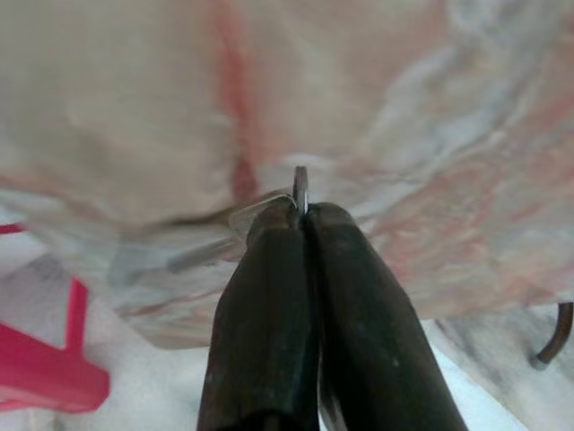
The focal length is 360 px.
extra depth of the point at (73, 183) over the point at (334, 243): 4.6 inches
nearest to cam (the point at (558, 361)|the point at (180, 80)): the point at (180, 80)
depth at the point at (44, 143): 6.4 inches
